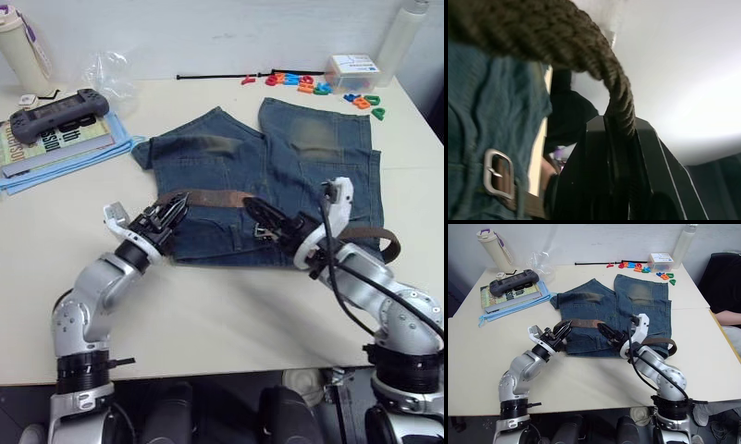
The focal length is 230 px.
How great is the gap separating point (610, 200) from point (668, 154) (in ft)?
0.07

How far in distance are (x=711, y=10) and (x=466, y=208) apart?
0.90 metres

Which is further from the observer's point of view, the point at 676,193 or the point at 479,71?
the point at 479,71

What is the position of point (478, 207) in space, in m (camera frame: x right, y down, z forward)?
(-0.083, 0.070, 0.164)

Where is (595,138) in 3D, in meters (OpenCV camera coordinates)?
(0.000, 0.009, 0.071)

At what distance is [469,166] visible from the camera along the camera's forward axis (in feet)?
0.50

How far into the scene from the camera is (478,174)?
0.16 metres

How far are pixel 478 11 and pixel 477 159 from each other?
0.438 ft

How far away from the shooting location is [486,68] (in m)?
0.18

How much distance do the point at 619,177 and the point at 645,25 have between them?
870mm

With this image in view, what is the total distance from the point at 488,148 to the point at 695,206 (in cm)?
16.3

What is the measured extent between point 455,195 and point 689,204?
0.462 ft

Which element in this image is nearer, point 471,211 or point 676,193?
point 676,193

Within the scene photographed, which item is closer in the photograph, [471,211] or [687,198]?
[687,198]

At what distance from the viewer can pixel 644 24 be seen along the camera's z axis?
83.9 cm

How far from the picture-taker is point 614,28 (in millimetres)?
858

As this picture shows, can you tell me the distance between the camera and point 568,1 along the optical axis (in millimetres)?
68

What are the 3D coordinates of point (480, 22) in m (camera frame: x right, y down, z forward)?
(-0.028, -0.022, 0.057)

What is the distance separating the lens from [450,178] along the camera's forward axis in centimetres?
13.7

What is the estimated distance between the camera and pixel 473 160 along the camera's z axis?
158mm

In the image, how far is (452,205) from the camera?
0.456 feet
